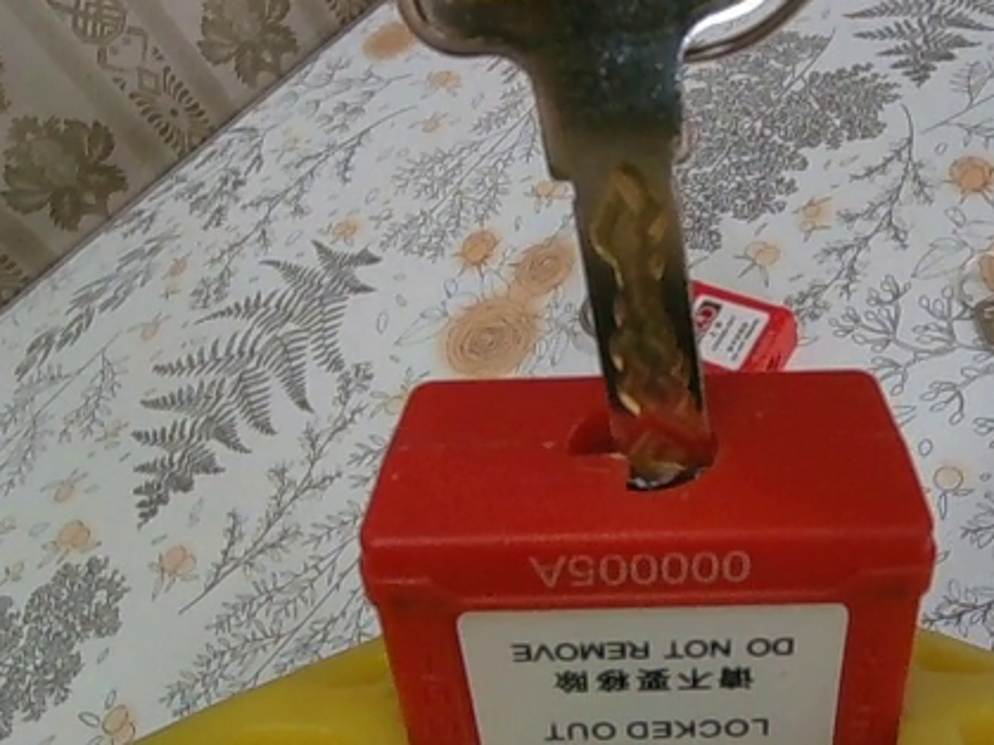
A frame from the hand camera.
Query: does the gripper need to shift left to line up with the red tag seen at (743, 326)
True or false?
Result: false
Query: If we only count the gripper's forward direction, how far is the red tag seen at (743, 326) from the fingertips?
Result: approximately 24.0 cm
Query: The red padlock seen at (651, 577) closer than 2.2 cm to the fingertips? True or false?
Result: false
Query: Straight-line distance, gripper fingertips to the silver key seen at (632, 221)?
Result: approximately 5.2 cm
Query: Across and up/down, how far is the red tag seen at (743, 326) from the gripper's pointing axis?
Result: right 3.8 cm, then down 7.3 cm
